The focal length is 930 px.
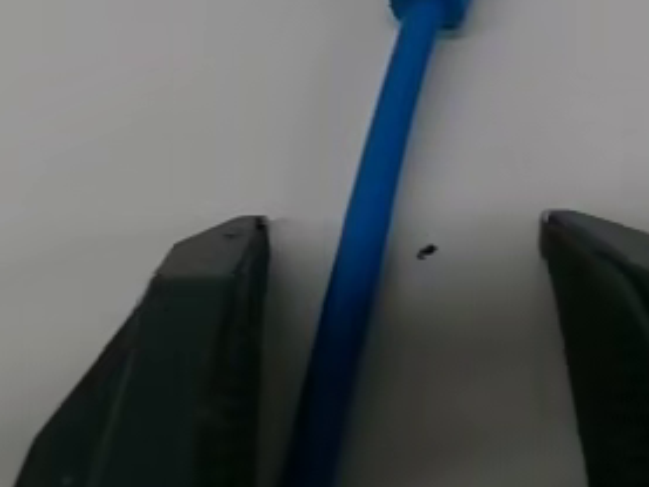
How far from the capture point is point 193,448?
0.212ft

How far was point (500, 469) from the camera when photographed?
9.2 cm

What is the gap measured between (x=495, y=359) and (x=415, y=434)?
11 mm

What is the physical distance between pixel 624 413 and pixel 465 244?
0.029 m

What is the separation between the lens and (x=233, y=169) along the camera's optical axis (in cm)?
10.4

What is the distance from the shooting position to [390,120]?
0.100 meters

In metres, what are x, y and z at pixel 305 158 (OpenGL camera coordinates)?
(-0.002, 0.010, -0.105)

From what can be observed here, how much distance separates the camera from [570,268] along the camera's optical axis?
84 mm

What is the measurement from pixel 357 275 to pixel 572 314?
0.022m

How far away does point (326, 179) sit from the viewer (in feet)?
0.341

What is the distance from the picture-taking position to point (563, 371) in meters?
0.095

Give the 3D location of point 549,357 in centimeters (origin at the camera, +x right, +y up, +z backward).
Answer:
(2.3, -1.1, -9.6)

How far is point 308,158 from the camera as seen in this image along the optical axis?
0.346ft

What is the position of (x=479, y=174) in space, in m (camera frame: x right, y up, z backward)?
(0.017, 0.008, -0.105)

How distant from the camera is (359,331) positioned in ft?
0.304

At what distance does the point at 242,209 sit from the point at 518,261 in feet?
0.100
